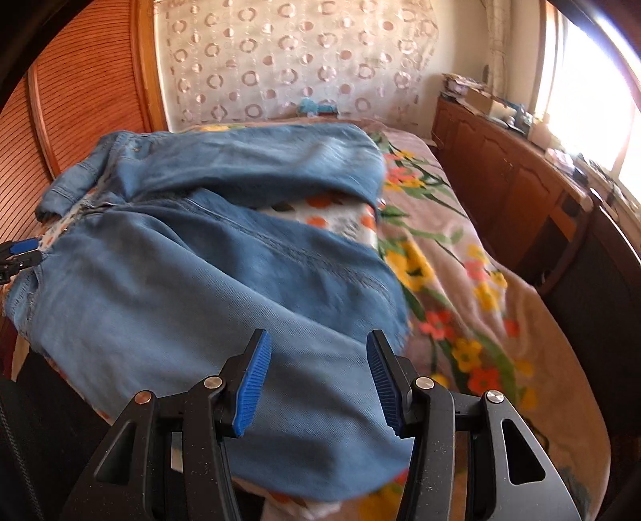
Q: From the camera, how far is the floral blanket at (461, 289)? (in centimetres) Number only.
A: 43.4
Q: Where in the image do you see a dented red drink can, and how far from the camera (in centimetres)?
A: Can't see any dented red drink can
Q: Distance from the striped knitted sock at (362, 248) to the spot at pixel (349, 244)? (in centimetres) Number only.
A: Striped knitted sock not visible
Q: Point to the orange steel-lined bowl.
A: Orange steel-lined bowl not visible
